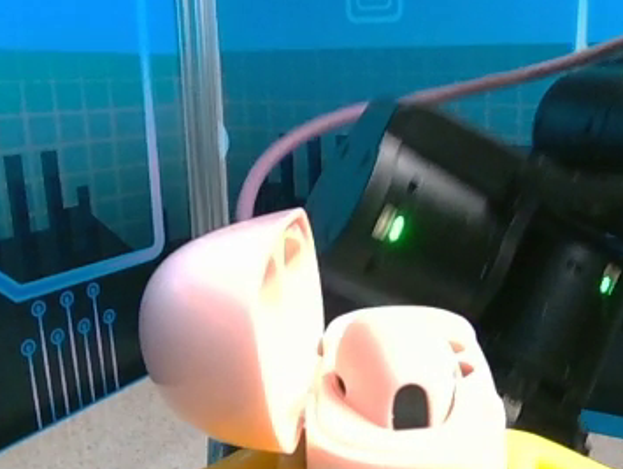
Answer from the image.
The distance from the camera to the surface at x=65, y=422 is 79.9 cm.
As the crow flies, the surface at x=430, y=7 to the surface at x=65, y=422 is 62.1 cm.
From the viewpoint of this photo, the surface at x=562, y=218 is 23.4 cm away.
